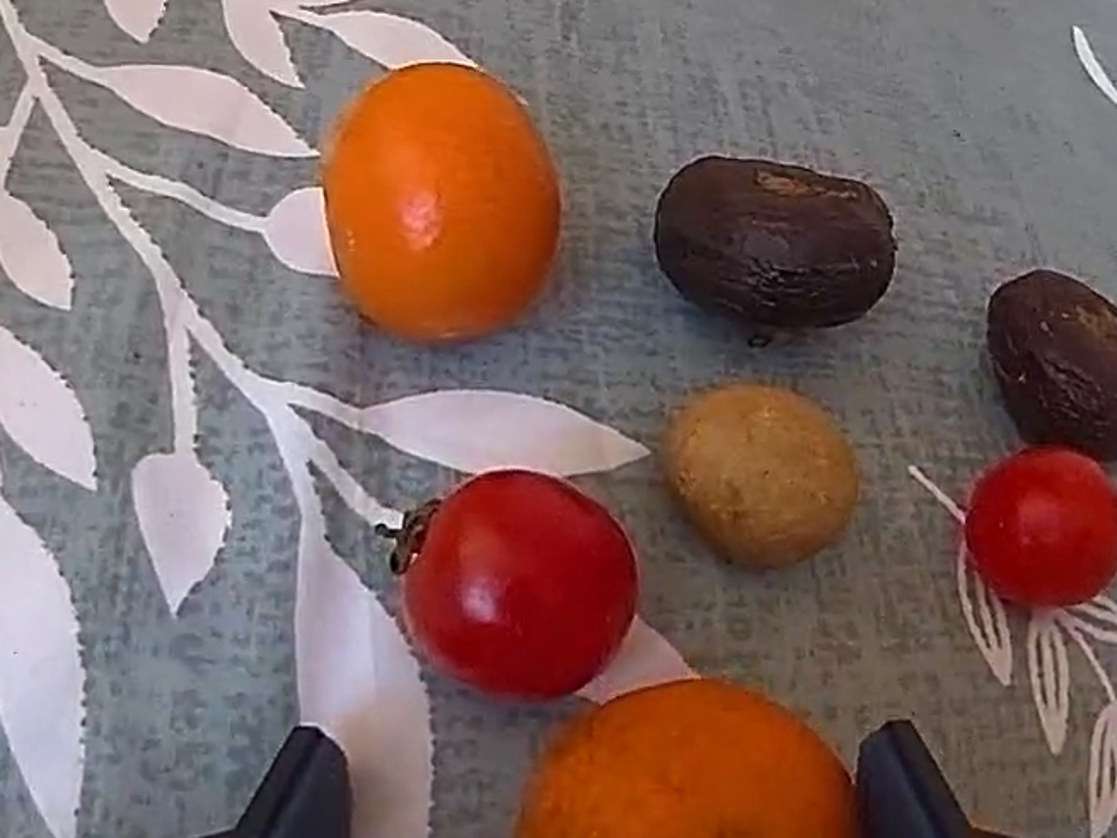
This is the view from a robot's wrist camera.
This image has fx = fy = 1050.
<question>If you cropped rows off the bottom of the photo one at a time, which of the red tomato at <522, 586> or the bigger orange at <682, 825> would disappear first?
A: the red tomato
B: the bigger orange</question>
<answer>B: the bigger orange</answer>
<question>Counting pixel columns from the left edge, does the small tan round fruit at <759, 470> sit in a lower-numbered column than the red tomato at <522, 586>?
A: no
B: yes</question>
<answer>A: no</answer>
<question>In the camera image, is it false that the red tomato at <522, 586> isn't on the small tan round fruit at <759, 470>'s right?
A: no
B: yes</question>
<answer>A: no</answer>
